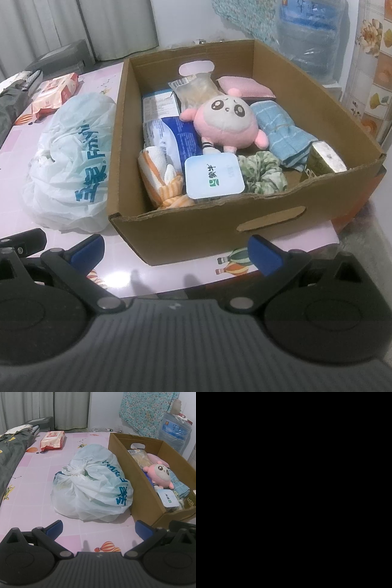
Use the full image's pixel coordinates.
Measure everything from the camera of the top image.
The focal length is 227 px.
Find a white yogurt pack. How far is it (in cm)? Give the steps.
Location: (212, 174)
Opposite edges: (185, 178), (240, 170)
Size in the image = sqrt((240 - 185)^2 + (178 - 170)^2) = 56 px
True size: about 6.2 cm
Distance = focal length * true size / size in the image = 227 * 6.2 / 56 = 25.1 cm
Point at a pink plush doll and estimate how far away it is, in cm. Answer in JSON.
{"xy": [228, 120], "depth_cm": 29.8}
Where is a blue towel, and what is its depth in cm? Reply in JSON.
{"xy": [283, 132], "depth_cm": 30.1}
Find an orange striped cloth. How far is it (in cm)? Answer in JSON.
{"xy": [159, 178], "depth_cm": 26.3}
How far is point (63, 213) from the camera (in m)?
0.251
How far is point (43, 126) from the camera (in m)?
0.514
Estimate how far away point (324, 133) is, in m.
0.261
